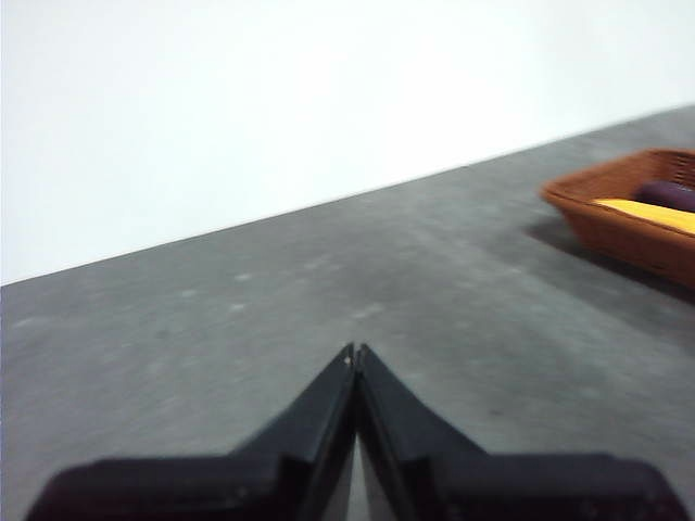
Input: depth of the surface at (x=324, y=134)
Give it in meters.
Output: 0.730 meters
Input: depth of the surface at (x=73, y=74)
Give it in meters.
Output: 0.596 meters
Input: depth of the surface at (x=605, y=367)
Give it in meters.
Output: 0.348 meters
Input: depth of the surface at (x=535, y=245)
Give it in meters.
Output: 0.532 meters
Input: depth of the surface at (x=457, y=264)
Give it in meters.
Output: 0.522 meters
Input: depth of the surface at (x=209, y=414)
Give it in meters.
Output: 0.368 meters
